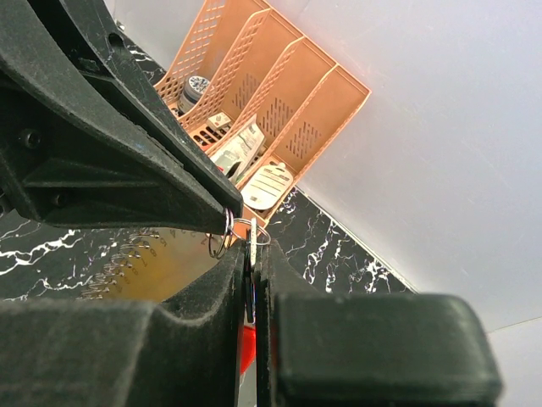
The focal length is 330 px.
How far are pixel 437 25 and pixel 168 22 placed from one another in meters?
0.559

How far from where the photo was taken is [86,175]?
0.129m

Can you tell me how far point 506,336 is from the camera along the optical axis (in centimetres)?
73.0

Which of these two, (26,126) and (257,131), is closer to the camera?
(26,126)

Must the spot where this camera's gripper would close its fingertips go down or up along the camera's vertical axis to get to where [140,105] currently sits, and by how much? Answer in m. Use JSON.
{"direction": "up", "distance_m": 0.055}

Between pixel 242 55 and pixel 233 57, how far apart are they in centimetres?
4.4

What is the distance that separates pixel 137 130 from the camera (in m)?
0.120

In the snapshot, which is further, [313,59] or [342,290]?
[342,290]

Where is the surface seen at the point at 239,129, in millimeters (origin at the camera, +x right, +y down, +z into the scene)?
(-68, -161, 696)

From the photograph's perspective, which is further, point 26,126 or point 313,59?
point 313,59

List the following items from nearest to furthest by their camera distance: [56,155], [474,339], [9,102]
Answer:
[474,339], [9,102], [56,155]

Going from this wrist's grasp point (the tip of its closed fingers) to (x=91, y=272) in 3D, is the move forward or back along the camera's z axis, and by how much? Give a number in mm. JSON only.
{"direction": "forward", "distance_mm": 325}

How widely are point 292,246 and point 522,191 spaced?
0.436m

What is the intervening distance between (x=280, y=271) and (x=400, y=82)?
0.612 meters

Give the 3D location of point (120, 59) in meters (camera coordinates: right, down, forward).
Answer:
(-0.057, -0.055, 0.124)

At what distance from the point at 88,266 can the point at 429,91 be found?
631 millimetres

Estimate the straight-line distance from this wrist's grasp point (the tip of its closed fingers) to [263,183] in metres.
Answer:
0.547

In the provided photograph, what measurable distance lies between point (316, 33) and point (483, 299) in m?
0.675

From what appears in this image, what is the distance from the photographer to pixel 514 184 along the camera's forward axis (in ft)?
1.965

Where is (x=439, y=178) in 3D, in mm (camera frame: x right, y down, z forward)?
(334, -56, 660)

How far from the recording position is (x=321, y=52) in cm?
61.6

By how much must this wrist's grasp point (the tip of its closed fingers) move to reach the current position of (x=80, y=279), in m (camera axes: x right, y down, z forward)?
(-0.259, 0.085, 0.313)

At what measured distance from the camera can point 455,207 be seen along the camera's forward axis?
0.672 m

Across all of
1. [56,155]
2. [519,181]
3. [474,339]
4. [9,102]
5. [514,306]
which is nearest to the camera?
[474,339]

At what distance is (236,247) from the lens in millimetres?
126

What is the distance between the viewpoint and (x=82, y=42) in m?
0.113

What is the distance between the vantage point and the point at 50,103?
0.324 feet
